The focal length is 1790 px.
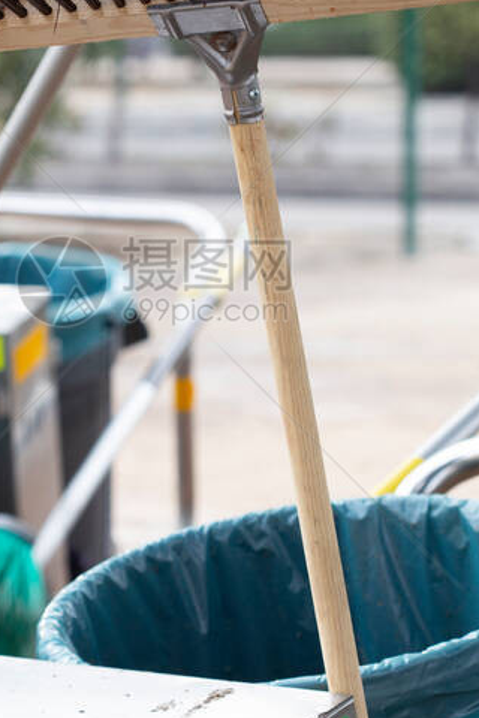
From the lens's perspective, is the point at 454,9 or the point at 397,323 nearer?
the point at 397,323

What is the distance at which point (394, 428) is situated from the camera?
5649 millimetres

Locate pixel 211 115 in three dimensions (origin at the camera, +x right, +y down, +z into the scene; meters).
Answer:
(-0.20, -1.73, 12.70)

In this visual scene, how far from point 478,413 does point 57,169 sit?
929cm

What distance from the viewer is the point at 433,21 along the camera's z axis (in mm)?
10576

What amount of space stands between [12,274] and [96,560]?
0.81 m

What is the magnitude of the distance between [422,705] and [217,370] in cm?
487

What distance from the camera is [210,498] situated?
16.4ft

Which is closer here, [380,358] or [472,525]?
[472,525]

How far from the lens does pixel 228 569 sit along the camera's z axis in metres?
2.24

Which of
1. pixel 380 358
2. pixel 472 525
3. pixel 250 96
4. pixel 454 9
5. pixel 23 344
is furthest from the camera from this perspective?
pixel 454 9

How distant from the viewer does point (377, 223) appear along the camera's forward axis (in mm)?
10298

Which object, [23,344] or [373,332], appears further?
[373,332]

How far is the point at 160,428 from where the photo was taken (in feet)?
19.4

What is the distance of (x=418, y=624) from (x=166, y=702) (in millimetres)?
641

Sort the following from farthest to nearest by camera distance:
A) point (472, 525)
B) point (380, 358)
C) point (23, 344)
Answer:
point (380, 358) → point (23, 344) → point (472, 525)

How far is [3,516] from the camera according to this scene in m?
3.14

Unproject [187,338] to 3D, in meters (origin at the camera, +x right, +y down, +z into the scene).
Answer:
(-0.10, -0.04, 3.30)

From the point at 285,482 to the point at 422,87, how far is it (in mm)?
7105

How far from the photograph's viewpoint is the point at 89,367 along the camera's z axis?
13.0 feet

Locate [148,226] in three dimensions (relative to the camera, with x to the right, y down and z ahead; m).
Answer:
(-0.17, -0.25, 3.40)

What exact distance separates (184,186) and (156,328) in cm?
504

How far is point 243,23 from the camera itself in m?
1.55
